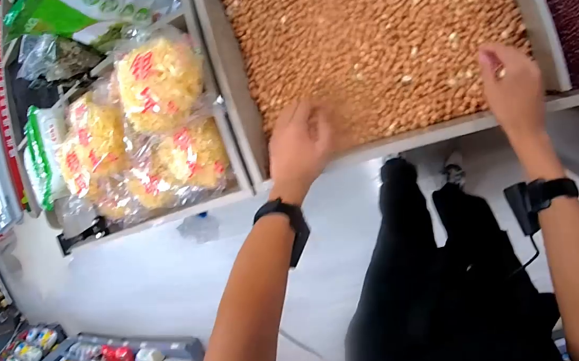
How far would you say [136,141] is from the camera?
525 mm

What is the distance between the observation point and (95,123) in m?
0.51

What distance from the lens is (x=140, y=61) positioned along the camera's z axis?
417mm

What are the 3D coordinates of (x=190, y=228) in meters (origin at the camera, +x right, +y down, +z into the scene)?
(-0.318, 0.148, 1.002)

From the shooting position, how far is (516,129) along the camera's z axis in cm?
31.3

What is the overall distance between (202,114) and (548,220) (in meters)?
0.51

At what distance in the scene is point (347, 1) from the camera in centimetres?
46.8

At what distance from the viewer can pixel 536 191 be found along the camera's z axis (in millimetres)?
288

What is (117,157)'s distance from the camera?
20.57 inches

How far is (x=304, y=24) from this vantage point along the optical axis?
50.9cm

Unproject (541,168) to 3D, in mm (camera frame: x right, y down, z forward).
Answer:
(283, -17, 290)

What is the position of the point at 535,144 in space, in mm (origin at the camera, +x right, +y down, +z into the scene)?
(281, -46, 299)

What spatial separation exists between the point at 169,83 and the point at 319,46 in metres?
0.25

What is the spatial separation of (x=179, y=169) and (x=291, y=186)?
23.4cm

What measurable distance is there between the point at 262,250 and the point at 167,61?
299 mm

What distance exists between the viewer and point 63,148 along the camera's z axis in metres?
0.59
